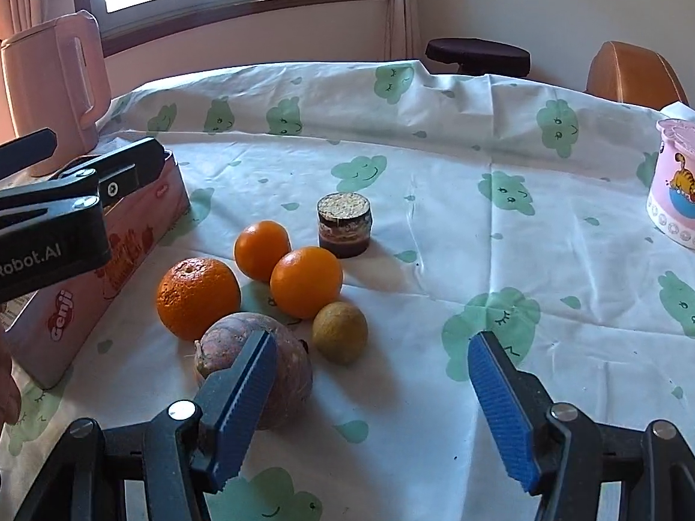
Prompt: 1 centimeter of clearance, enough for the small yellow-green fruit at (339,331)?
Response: No

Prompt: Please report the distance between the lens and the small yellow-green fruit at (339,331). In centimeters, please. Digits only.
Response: 16.1

